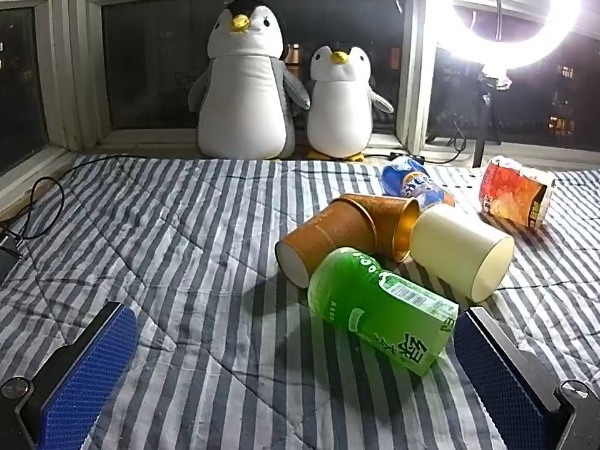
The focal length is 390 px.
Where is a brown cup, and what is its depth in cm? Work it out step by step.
Location: (341, 224)
Opposite edges: (279, 265), (370, 218)
Span in the image = sqrt((370 - 279)^2 + (265 - 218)^2) = 102 px
Real span ≈ 10.3 cm
Depth = focal length * real span / span in the image = 390 * 10.3 / 102 = 39.4 cm
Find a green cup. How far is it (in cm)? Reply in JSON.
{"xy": [400, 317], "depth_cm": 26.9}
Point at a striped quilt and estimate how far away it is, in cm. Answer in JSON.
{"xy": [254, 427], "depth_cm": 23.1}
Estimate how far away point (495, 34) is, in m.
0.617
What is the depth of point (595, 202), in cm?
54.1
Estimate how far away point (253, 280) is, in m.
0.384
